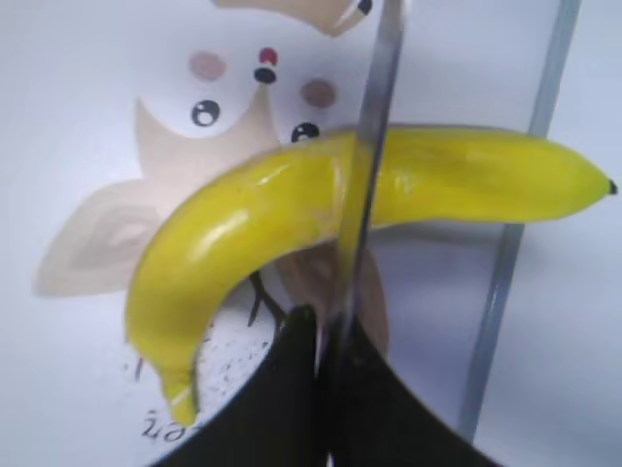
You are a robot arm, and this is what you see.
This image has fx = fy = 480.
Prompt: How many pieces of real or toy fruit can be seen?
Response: There is one piece of fruit.

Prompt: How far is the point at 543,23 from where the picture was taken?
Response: About 7.3in.

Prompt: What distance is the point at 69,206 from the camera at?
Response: I'd estimate 7.4in.

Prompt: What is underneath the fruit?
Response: The fruit is lying on a white surface printed with a cartoon animal.

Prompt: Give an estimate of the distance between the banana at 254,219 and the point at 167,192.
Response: Roughly 1.9in.

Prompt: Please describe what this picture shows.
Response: A yellow banana lies across a white surface with a cartoon animal print, with a thin grey strip and a dark gripper part in front of it.

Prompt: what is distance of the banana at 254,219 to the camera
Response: 6.2in, roughly.

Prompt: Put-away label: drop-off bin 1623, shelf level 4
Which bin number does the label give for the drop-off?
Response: Bin 1623

